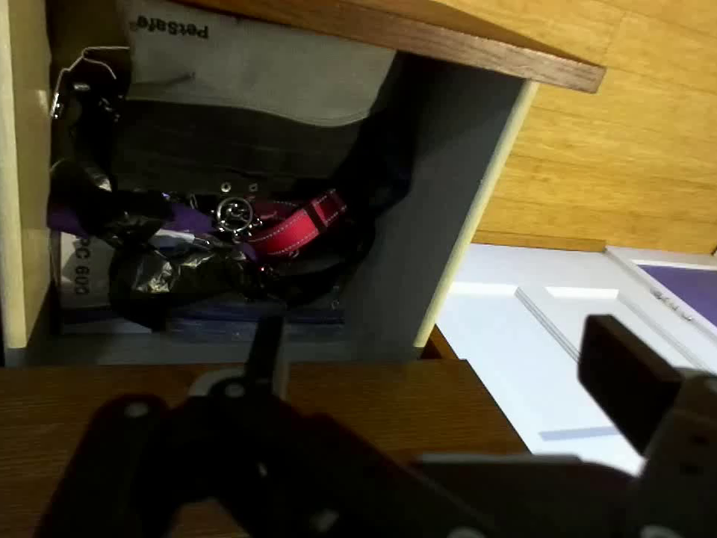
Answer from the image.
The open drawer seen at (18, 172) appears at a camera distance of 10.9 in.
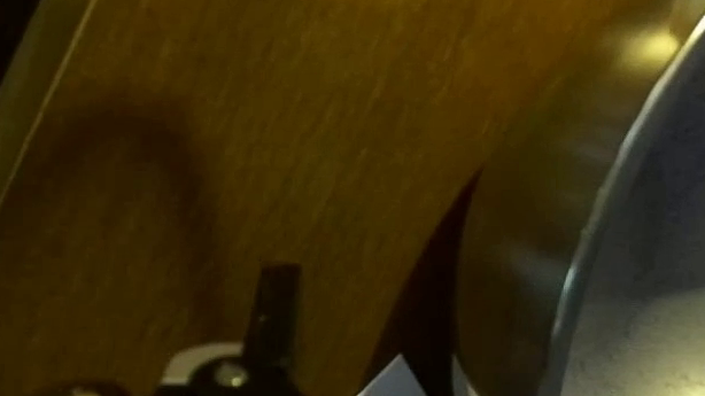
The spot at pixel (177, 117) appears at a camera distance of 6.9 in.
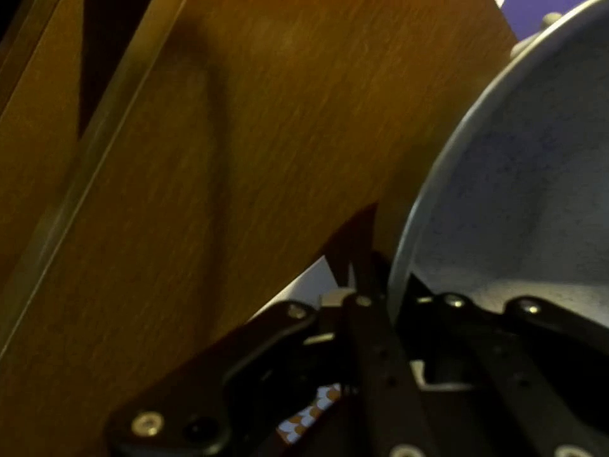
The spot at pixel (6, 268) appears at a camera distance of 19.6 in.
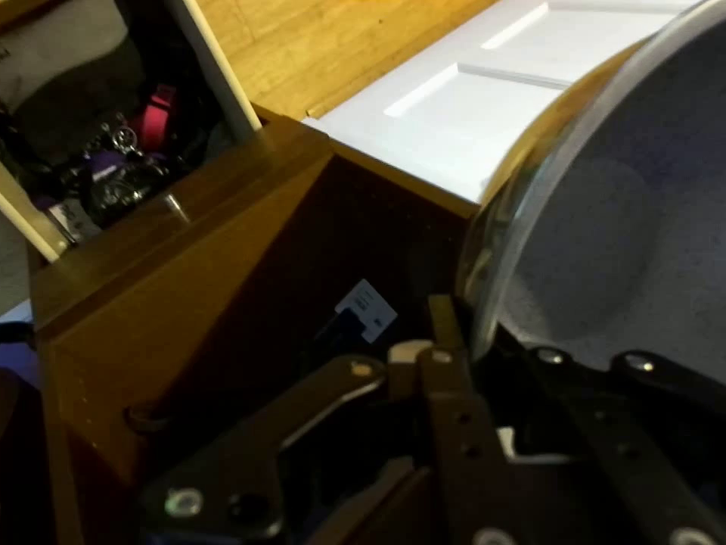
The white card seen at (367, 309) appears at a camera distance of 27.7 in.
